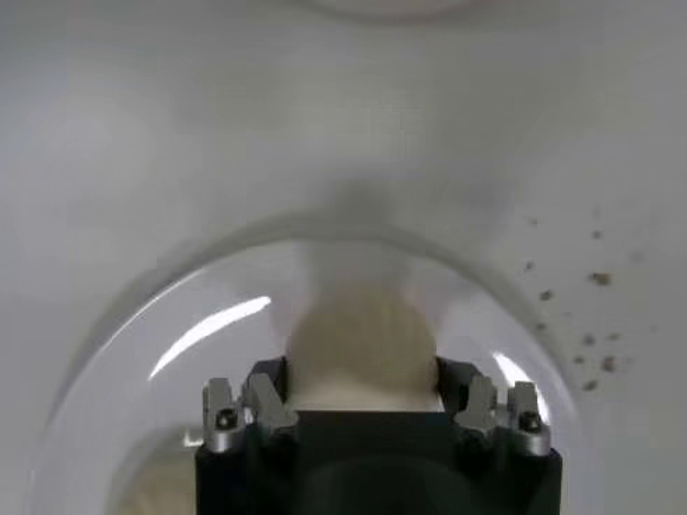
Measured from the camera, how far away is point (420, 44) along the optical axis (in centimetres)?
32.2

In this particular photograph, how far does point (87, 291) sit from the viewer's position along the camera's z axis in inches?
11.05

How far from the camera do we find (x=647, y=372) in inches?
12.07

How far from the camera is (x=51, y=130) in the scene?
0.957 ft

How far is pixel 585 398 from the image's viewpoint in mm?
302

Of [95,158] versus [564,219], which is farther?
[564,219]

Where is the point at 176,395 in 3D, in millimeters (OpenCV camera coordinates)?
(-97, 80, 267)

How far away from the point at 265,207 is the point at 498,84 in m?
0.18

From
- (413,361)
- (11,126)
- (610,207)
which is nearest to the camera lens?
(413,361)

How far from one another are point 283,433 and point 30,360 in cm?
21.0

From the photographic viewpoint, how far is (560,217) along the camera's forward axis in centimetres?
31.5

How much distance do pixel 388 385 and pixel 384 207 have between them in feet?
0.41

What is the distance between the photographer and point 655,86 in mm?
334

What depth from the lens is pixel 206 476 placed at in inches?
5.19

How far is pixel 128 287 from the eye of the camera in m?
0.28

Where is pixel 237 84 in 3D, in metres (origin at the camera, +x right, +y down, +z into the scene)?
(-0.070, -0.114, 0.306)

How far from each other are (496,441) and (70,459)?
22.7cm

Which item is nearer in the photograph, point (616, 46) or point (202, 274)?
point (202, 274)

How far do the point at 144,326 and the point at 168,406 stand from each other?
4.9 centimetres

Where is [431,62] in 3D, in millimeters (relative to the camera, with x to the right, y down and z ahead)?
(61, -134, 321)

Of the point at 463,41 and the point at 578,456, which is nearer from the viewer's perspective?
the point at 578,456

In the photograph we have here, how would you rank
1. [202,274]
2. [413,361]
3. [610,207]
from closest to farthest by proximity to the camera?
[413,361]
[202,274]
[610,207]

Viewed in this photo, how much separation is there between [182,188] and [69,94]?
95mm
